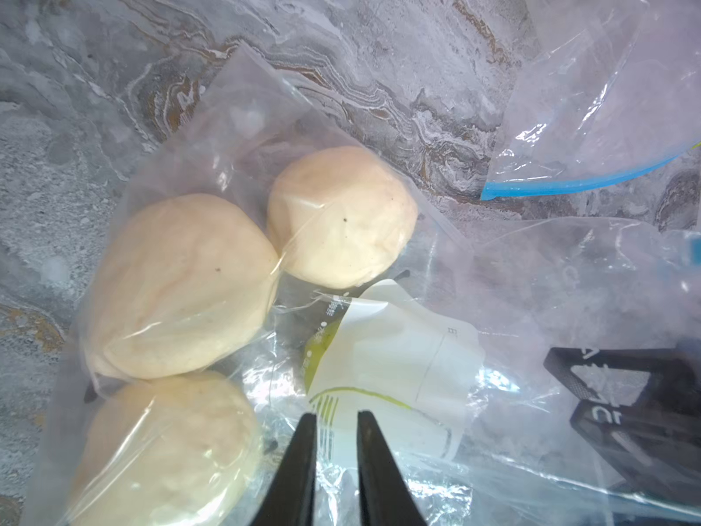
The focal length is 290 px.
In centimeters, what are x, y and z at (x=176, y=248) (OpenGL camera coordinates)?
(-7.2, 0.6, -12.0)

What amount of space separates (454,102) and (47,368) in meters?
0.309

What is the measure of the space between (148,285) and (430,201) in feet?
0.648

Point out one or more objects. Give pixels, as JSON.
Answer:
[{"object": "zip-top bag", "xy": [558, 282]}, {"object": "white label", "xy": [393, 355]}]

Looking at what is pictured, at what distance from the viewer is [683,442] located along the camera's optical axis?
0.139 meters

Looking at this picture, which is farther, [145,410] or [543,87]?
[543,87]

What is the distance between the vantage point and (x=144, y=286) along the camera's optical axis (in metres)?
0.116

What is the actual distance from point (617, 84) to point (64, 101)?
1.547 feet

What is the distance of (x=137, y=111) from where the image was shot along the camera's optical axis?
6.01 inches

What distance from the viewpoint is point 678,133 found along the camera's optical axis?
1.243 ft

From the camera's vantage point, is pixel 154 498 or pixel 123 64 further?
pixel 123 64

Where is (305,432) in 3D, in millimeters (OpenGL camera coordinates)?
(-13, -45, -83)

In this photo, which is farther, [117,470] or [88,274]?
[88,274]

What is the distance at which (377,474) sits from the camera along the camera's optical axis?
0.069m

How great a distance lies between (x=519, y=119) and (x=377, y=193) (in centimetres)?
19.8

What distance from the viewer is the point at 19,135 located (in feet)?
0.440

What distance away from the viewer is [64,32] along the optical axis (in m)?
0.137

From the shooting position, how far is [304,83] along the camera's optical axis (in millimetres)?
187
